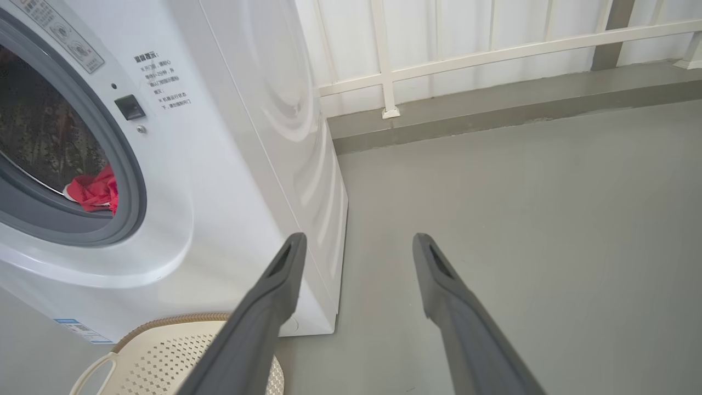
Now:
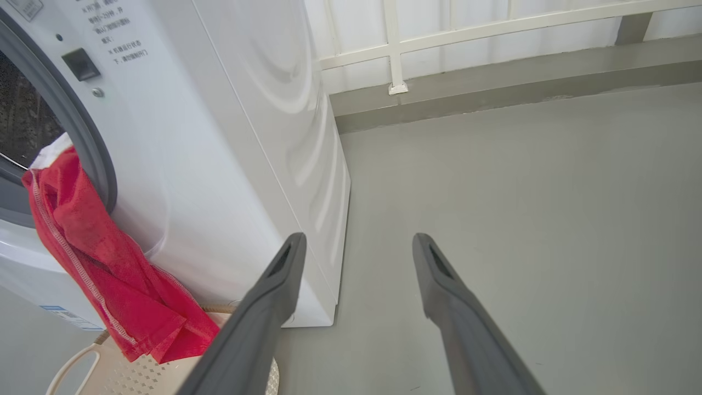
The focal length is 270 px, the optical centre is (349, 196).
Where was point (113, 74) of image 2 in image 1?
[159, 117]
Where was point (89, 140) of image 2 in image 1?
[128, 167]
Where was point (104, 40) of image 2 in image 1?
[156, 92]
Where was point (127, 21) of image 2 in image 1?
[176, 78]
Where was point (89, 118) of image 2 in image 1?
[130, 149]
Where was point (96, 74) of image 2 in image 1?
[142, 115]
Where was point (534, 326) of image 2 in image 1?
[517, 330]
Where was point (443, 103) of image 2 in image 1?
[434, 126]
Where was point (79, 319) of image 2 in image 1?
[91, 332]
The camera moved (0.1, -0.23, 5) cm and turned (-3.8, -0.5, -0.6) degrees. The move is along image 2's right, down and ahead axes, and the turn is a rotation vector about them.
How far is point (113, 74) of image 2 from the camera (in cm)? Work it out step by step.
In image 1: (159, 117)
Lens distortion: too large to triangulate
Depth ~ 18.7 cm
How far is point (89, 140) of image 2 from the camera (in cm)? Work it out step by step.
In image 1: (128, 167)
Lens distortion: too large to triangulate
Depth ~ 24.6 cm
